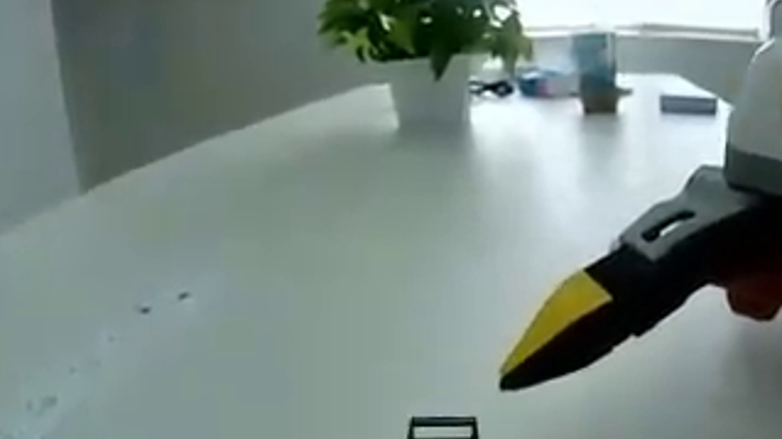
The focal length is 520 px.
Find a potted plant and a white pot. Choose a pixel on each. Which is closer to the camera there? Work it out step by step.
Potted plant: at (432, 6), depth ≈ 76.8 cm
White pot: at (427, 104), depth ≈ 87.5 cm
Depths: 76.8 < 87.5
Closer to the camera: potted plant
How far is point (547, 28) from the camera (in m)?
2.118
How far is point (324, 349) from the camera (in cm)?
29.4
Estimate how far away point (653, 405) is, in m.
0.218
